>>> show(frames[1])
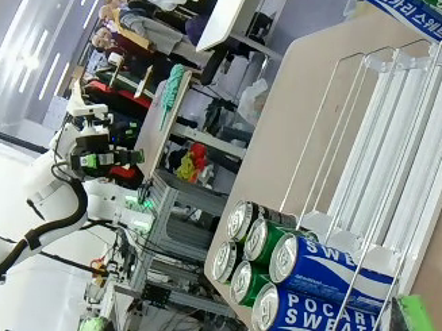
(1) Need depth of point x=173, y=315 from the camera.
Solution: Roughly 3.30 m.
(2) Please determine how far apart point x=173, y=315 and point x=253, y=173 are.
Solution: Roughly 2.50 m.
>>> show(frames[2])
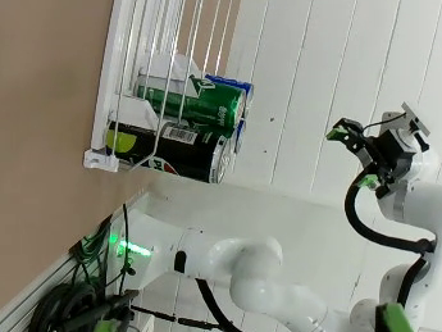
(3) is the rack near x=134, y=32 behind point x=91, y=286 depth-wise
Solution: No.
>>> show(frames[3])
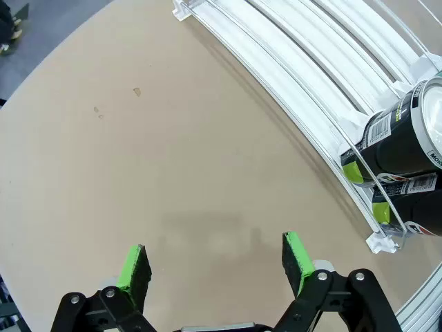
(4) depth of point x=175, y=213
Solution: Roughly 0.25 m.
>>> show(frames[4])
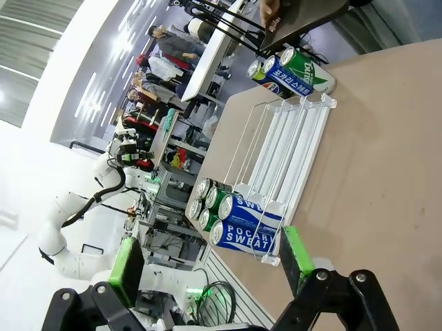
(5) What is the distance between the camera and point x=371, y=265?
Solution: Roughly 0.31 m.
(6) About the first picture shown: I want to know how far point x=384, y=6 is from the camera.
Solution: Roughly 0.56 m.
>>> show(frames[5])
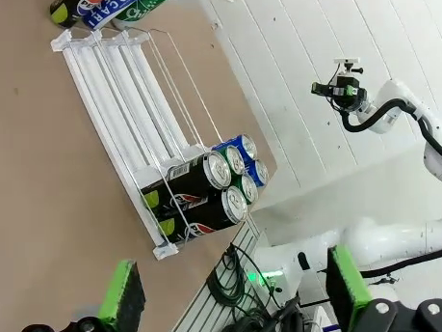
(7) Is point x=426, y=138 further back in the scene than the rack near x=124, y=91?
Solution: Yes.
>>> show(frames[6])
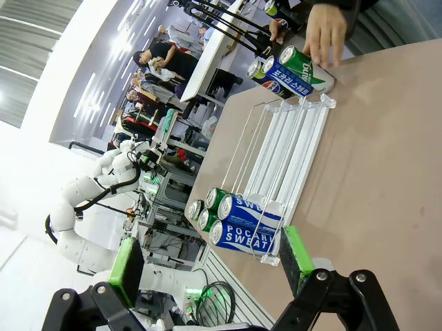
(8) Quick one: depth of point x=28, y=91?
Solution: Roughly 3.07 m.
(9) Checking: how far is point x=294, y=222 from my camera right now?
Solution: Roughly 0.50 m.
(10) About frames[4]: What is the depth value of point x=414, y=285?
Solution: Roughly 0.23 m.
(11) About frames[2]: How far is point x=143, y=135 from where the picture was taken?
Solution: Roughly 0.50 m.
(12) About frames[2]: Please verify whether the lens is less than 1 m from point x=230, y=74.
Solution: No.
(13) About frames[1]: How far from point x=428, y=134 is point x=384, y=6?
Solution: Roughly 0.17 m.
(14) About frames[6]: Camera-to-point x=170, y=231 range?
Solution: Roughly 3.09 m.
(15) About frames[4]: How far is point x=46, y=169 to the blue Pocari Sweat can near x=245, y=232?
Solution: Roughly 3.93 m.
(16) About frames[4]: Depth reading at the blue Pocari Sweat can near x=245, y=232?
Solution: Roughly 0.48 m.
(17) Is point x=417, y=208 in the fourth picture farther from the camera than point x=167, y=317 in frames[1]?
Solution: No.
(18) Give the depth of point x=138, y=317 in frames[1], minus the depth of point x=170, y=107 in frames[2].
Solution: 2.68 m.
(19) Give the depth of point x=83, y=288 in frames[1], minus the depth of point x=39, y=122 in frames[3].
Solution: 2.50 m.
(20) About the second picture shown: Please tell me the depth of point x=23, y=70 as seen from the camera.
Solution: Roughly 0.35 m.
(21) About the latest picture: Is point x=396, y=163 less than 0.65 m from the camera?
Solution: Yes.
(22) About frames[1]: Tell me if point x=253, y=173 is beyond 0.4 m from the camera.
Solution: Yes.
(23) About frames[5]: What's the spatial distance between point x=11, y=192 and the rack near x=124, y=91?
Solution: Roughly 0.30 m.
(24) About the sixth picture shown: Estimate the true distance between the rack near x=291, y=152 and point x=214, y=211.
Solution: Roughly 0.23 m.
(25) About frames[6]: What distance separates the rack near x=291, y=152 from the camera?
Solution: Roughly 0.58 m.
